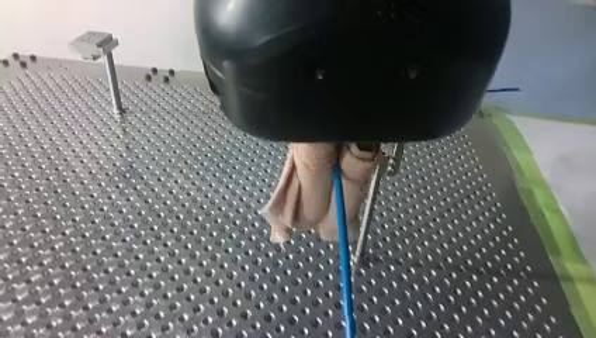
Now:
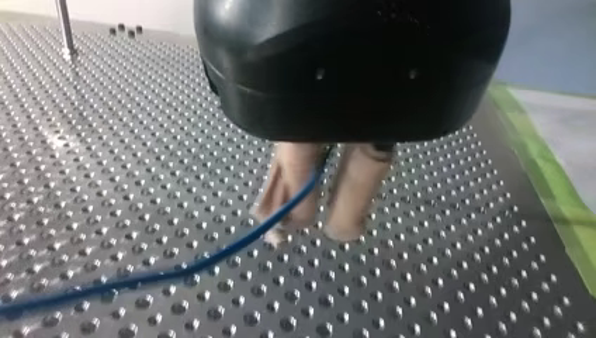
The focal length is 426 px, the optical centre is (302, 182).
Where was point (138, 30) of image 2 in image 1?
[171, 73]
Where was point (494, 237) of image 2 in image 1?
[511, 296]
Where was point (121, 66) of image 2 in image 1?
[169, 124]
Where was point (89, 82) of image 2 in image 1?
[147, 147]
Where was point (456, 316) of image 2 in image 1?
out of view
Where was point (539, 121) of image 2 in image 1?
[541, 158]
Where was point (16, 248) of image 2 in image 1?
out of view
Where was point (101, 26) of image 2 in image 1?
[135, 70]
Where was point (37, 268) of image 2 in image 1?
out of view
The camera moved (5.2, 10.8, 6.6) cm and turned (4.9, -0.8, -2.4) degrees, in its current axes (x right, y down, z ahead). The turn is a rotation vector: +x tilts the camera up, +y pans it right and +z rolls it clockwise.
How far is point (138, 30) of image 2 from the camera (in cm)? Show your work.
In image 1: (171, 73)
Lens distortion: small
Corrected for the turn = (171, 73) rotated by (-4.9, 0.8, 2.4) degrees = (184, 106)
Disparity in y = 106 − 30 = 76 px
Pixels from centre = 106 − 182 = -76 px
Depth = (focal length × move down − pixels from centre × move ahead) / disparity = (426 × 10.8 − (-76) × 6.6) / 76 = (4600.8 − (-501.6)) / 76 = 5102.4 / 76 = 67.1 cm
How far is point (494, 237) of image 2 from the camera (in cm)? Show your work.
In image 1: (511, 296)
Lens distortion: small
Corrected for the turn = (511, 296) rotated by (-4.9, 0.8, 2.4) degrees = (519, 346)
Disparity in y = 346 − 237 = 109 px
Pixels from centre = 346 − 182 = 164 px
Depth = (focal length × move down − pixels from centre × move ahead) / disparity = (426 × 10.8 − 164 × 6.6) / 109 = (4600.8 − 1082.4) / 109 = 3518.4 / 109 = 32.3 cm
